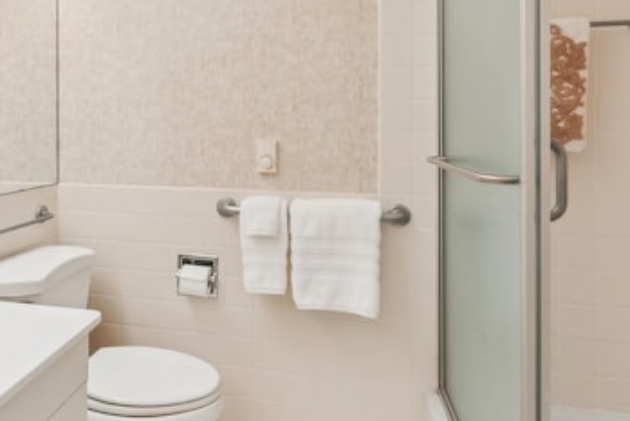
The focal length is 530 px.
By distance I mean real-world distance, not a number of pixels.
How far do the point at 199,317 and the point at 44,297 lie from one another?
55 cm

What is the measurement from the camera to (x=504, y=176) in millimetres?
1121

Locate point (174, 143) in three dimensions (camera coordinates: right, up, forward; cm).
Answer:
(-50, 23, 180)

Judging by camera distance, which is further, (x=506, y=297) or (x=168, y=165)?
(x=168, y=165)

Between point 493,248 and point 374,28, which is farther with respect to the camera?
point 374,28

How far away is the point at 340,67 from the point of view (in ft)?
5.69

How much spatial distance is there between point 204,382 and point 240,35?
109 cm

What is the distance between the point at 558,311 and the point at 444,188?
1.61 ft

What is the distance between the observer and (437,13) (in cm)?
168

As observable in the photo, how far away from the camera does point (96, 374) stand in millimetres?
1477

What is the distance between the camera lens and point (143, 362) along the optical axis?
159 centimetres

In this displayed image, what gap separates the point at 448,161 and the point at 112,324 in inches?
50.5

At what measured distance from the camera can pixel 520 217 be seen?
3.41 feet

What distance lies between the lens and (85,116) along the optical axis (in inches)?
71.7

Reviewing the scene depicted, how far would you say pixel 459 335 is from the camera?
5.21 feet

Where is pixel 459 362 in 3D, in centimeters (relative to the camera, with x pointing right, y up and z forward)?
(38, -40, 160)

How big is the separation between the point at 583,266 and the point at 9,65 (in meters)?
1.88

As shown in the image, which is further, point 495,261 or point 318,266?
point 318,266

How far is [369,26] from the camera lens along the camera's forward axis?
5.62 feet

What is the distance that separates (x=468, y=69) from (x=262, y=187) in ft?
2.44

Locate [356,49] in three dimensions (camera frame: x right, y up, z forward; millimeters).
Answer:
(127, 525, 1723)
